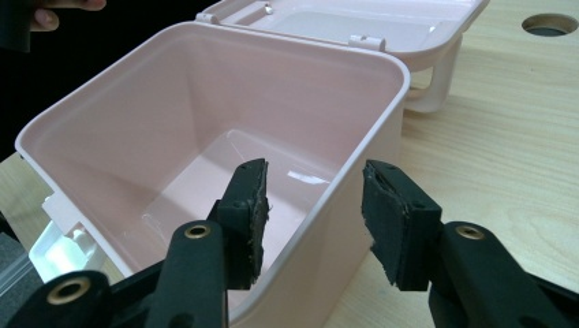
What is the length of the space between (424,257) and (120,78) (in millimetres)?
254

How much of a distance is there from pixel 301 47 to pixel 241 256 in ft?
0.491

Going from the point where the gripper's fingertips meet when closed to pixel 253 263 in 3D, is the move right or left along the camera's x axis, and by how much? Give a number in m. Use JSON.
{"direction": "left", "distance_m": 0.018}

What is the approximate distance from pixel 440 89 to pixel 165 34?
0.238 metres

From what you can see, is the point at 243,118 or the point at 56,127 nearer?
the point at 56,127

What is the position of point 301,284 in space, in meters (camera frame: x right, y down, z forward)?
(0.005, 0.047, 0.116)

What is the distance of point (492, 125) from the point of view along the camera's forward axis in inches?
10.51

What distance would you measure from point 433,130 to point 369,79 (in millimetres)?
140

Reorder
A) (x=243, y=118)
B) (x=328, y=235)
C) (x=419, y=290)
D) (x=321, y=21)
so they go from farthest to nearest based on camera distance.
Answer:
1. (x=243, y=118)
2. (x=321, y=21)
3. (x=328, y=235)
4. (x=419, y=290)

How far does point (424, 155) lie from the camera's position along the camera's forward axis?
0.264m

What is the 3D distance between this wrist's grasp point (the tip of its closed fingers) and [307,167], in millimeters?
172

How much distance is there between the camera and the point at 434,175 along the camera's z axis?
0.249 metres

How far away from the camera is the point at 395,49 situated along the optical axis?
167mm

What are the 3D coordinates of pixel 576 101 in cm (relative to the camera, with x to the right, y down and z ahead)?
(25.5, -5.5, 26.1)

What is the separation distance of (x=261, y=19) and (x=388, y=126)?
8.92 inches

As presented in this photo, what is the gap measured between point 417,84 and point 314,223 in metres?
0.279

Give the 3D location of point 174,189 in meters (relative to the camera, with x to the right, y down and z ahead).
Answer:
(-0.119, 0.027, 0.307)

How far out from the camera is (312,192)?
0.266m

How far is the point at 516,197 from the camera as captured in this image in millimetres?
222

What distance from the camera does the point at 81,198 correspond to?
24.2cm

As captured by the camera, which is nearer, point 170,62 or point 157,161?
point 170,62

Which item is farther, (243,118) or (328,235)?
(243,118)

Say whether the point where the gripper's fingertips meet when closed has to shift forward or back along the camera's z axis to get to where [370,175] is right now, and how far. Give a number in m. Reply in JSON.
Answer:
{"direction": "back", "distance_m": 0.022}

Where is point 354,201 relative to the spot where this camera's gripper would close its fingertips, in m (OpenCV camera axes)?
(0.022, 0.011, 0.025)

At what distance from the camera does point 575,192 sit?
21.5 cm

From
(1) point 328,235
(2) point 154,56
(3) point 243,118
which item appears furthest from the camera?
(3) point 243,118

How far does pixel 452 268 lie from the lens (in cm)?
6.1
